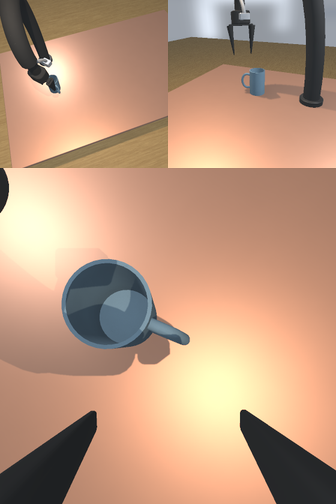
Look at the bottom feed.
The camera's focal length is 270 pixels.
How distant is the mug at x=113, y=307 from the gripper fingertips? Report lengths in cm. 18.4 centimetres
